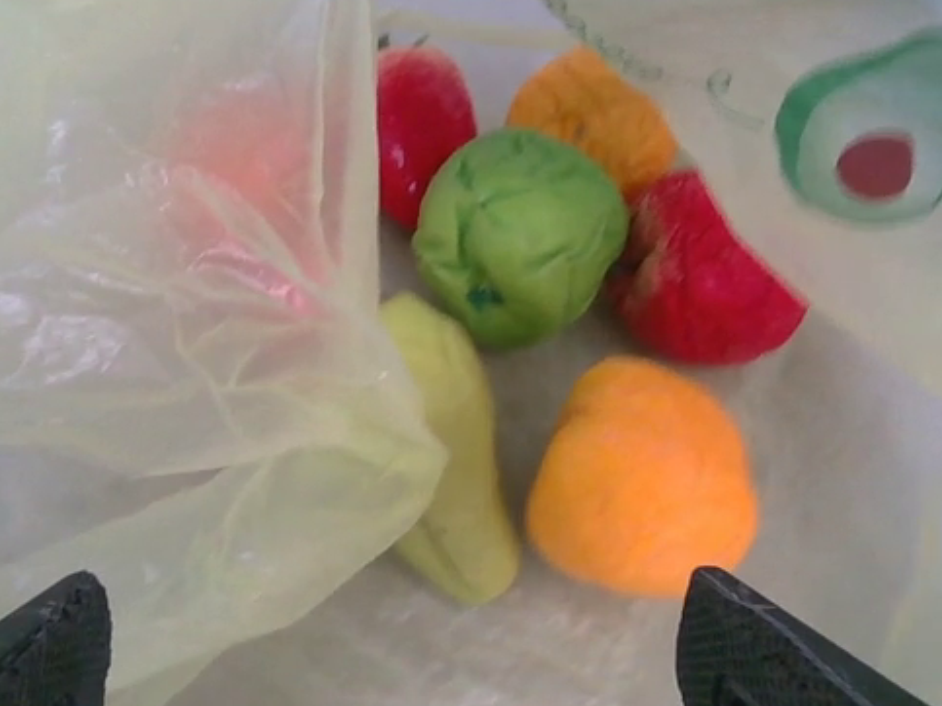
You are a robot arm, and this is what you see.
Is the gripper's left side, from the camera's view, the side facing the green fruit at <523, 229>? -> no
To crop this photo so the green fruit at <523, 229> stays in but the red apple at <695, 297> is cut off, which side should I trim from, left or right? -> right
If the gripper moved sideways into the red apple, which side of the gripper, left or right, would trail behind the contact, as the camera sees it? -> left
